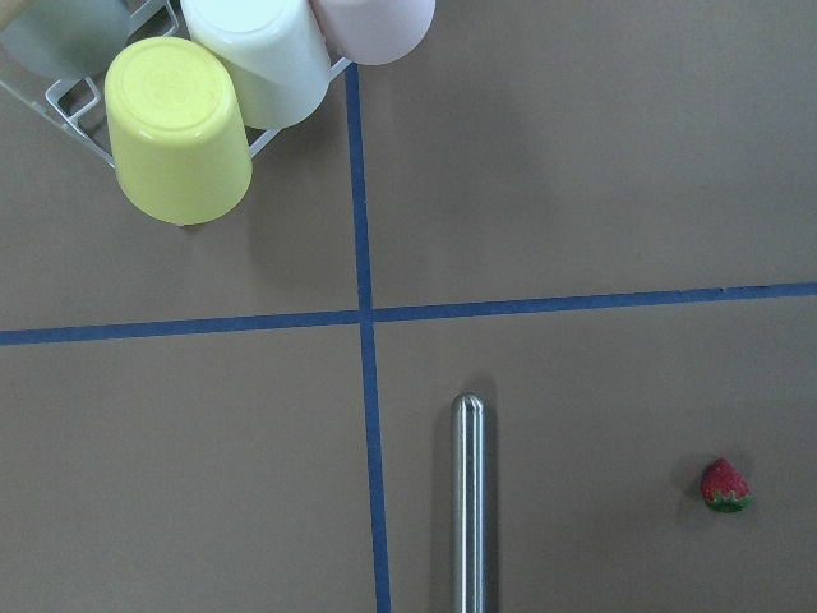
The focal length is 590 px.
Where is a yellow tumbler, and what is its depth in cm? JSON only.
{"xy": [180, 147], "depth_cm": 27.8}
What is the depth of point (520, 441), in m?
0.425
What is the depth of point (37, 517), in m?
0.405
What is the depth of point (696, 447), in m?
0.431
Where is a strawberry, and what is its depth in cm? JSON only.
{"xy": [724, 488], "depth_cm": 40.7}
